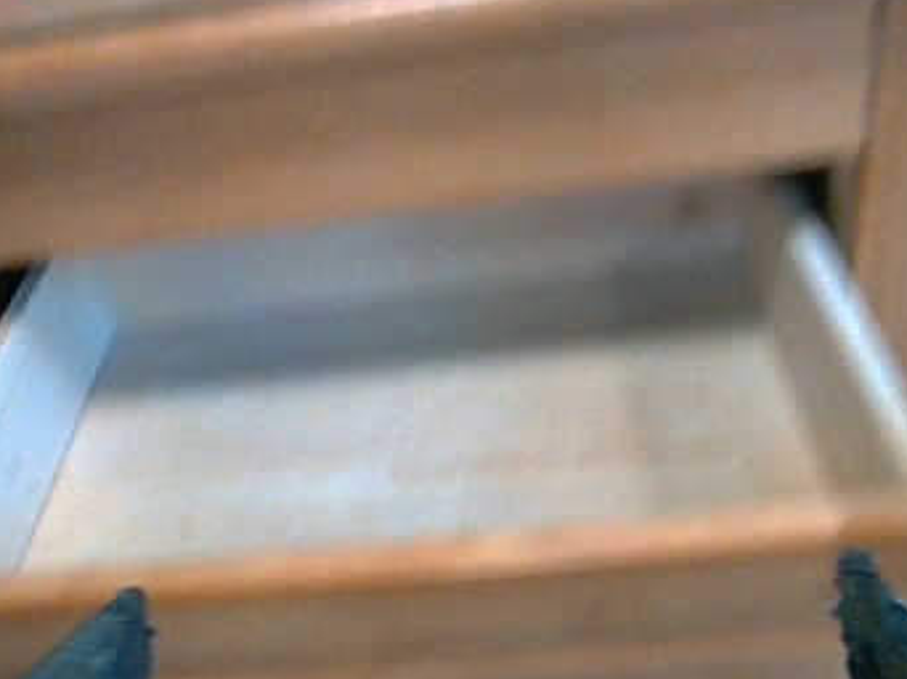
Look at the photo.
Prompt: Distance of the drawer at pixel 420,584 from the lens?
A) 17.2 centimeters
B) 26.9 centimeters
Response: B) 26.9 centimeters

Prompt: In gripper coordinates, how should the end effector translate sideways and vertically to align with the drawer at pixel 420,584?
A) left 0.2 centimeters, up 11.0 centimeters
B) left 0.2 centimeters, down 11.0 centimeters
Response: B) left 0.2 centimeters, down 11.0 centimeters

